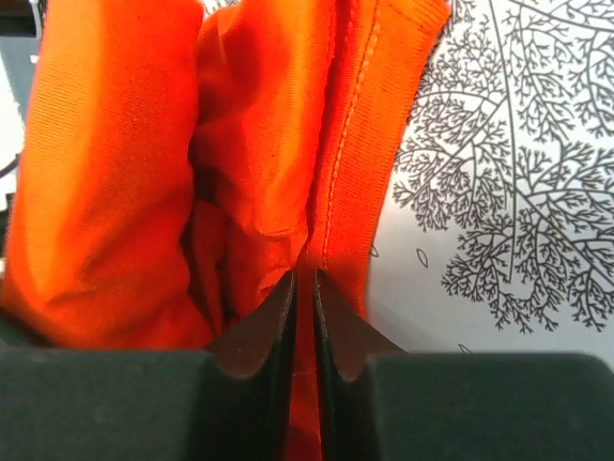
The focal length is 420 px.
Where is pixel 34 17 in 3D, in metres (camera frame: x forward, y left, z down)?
(0.354, 0.233, -0.182)

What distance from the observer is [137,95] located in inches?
3.54

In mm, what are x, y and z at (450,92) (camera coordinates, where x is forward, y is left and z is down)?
(98, -34, -33)

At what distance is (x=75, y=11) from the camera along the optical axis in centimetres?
8.2

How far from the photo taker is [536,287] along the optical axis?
93 mm

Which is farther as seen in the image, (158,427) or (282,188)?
(282,188)

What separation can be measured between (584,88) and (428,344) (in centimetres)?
7.7

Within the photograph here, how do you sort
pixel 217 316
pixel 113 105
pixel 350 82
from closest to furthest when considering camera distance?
1. pixel 113 105
2. pixel 350 82
3. pixel 217 316

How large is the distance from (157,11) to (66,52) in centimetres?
2.3

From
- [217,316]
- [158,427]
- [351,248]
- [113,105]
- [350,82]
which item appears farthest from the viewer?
[217,316]

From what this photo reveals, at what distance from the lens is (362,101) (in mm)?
108

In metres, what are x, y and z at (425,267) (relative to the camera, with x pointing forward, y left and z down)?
(0.117, -0.033, 0.010)

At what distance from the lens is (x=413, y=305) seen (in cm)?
12.3

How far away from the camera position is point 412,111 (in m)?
0.107

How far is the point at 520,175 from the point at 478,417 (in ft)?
0.239

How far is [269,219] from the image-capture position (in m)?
0.124

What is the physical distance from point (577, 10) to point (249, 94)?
0.266 feet

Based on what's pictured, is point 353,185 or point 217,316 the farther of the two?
point 217,316

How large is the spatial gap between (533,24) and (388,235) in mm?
64

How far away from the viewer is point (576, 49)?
0.077m

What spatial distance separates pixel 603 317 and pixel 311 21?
9.3cm

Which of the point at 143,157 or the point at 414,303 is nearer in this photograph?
the point at 143,157

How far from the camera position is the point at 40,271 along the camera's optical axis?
0.275ft
